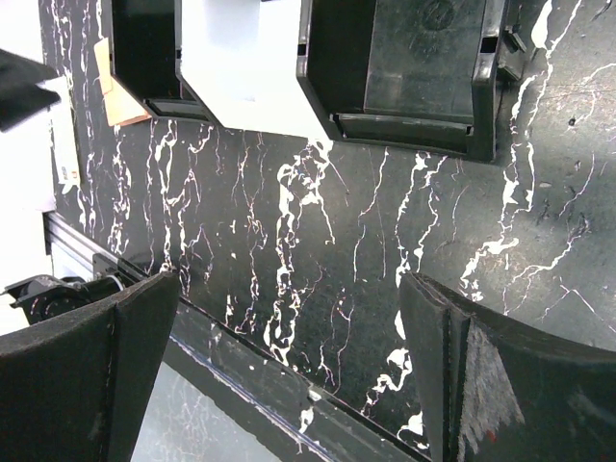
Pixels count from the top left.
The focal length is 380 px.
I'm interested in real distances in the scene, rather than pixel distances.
| distance between point column 525, row 406 and point column 230, row 260 | 39.4 centimeters |
| spatial distance point column 248, row 163 to point column 447, row 448 | 33.5 centimeters |
| range delta point column 248, row 163 minus point column 447, row 448 | 29.1 centimeters |
| point-to-point distance point column 297, row 388–point column 409, row 395 | 13.4 centimeters |
| depth at point column 230, row 260 | 44.0 centimeters |
| point column 409, row 395 camera distance | 32.7 centimeters |
| sensor-to-point column 297, row 388 distance | 41.3 centimeters |
